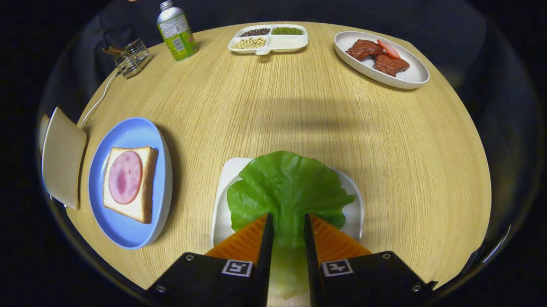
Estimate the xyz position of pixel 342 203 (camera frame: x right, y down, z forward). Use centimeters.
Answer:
(6.1, 5.3, 14.3)

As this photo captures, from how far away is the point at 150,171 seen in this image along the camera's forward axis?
6.88 inches

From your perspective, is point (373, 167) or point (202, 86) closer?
point (373, 167)

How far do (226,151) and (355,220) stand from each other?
0.536 ft

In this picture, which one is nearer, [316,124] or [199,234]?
[199,234]

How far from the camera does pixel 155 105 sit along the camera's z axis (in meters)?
0.252

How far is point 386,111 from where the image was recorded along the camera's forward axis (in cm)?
20.4

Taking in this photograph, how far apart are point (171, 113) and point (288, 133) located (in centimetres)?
19.1

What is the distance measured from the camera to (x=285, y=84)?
0.781 ft

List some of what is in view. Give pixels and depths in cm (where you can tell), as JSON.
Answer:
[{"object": "leafy greens", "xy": [287, 189], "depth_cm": 14.7}, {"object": "ham-topped bread", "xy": [130, 183]}, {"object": "white tray", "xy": [221, 198], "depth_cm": 16.7}, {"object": "blue plate", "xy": [126, 231]}]

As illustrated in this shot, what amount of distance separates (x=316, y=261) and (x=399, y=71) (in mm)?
365

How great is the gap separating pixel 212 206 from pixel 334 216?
12.4cm

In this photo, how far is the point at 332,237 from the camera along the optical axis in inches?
3.88

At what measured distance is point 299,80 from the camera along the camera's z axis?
9.45 inches

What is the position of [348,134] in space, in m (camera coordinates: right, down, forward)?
(0.090, -0.026, 0.195)

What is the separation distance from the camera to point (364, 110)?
0.682ft

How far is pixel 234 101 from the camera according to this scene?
23.3 cm

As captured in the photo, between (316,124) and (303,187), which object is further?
(316,124)
